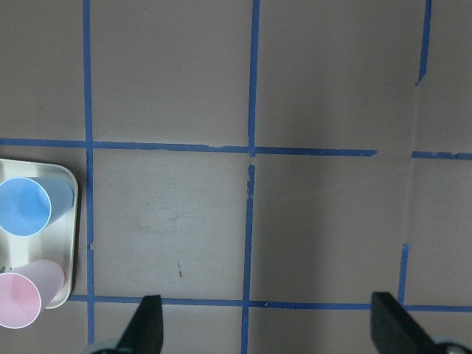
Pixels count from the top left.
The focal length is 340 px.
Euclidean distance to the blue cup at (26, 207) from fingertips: 44.6 centimeters
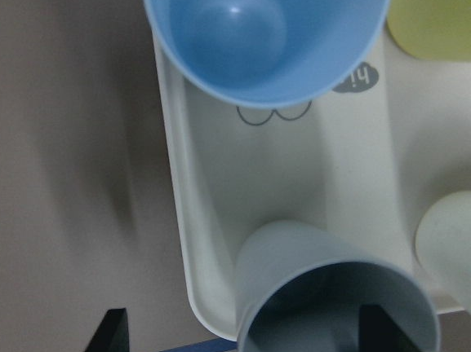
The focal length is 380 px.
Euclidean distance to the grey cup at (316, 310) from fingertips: 6.7 centimeters
